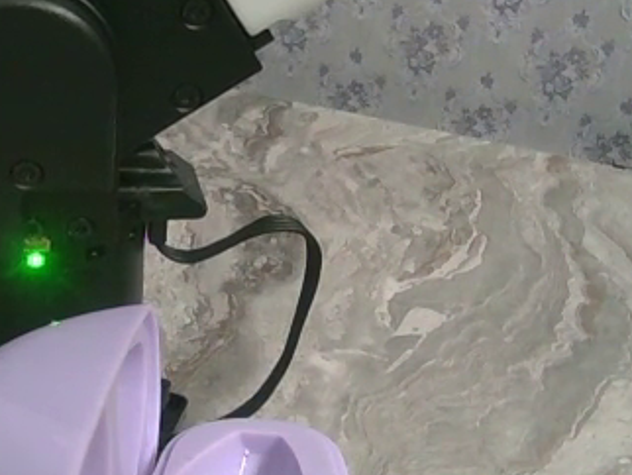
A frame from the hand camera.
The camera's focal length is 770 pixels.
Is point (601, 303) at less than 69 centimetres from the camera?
Yes.
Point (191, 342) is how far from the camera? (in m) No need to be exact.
0.43
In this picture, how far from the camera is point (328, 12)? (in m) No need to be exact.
0.68
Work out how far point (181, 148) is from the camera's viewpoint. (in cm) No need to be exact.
58
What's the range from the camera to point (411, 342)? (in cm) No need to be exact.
45
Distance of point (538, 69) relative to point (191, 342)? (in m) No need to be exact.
0.41
